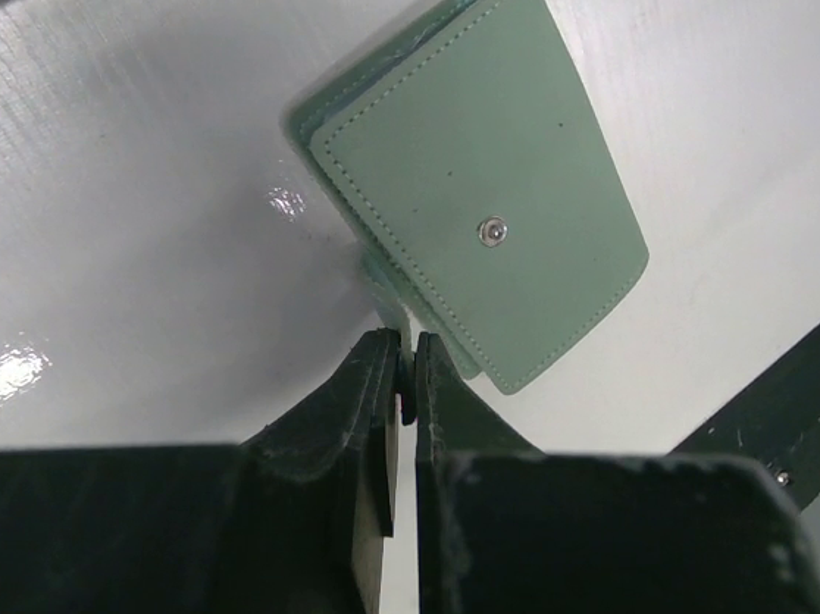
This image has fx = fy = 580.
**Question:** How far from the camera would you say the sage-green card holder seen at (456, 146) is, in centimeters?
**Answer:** About 14.7 centimeters from the camera.

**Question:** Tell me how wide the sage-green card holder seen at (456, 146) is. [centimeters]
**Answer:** It measures about 7.2 centimeters.

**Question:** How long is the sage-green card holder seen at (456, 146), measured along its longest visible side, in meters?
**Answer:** That's around 0.105 meters.

